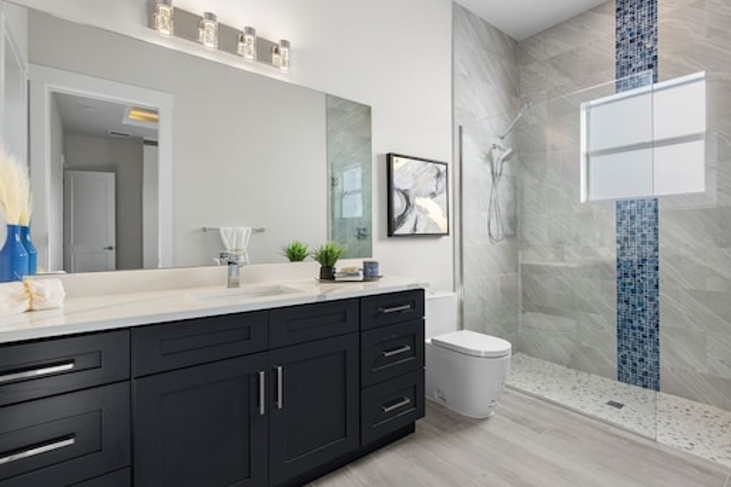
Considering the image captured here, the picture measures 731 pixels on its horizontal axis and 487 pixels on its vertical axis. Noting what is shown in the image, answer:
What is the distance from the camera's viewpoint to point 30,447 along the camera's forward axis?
3.76 feet

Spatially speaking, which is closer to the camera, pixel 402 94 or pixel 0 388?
pixel 0 388

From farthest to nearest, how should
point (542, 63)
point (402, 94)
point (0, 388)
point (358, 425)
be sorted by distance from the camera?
point (542, 63) > point (402, 94) > point (358, 425) > point (0, 388)

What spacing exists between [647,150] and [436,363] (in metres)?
2.00

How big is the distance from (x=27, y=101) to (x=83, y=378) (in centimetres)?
111

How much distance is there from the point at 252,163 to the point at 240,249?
47 cm

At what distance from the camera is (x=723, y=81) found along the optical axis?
228 centimetres

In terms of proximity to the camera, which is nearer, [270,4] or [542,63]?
[270,4]

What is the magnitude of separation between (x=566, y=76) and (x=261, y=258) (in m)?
2.96

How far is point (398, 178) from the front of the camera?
2685 mm

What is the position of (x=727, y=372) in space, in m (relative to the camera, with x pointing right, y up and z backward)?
(2.35, -0.84, -2.27)

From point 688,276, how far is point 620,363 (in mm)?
771

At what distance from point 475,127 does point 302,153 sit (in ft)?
5.24

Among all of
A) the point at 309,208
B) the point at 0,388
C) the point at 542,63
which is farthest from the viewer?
the point at 542,63

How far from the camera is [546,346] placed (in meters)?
2.89

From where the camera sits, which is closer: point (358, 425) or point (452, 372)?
point (358, 425)

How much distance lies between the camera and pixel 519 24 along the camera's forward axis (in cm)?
329

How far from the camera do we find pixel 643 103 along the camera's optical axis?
236cm

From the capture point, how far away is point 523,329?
3.01m

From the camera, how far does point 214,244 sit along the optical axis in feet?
6.53

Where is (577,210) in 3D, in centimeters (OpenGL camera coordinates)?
(157, 25, -268)

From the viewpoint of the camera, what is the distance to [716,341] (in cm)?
233

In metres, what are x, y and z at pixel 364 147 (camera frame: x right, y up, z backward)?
(0.00, 0.64, -2.54)
